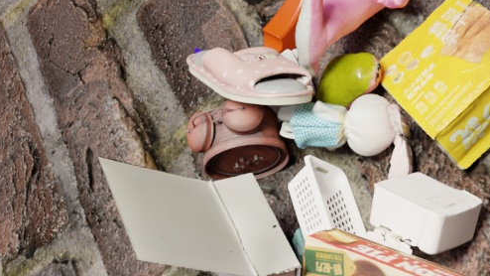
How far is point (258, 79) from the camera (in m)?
1.200
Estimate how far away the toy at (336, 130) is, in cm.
119.6
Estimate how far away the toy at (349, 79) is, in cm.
124.0
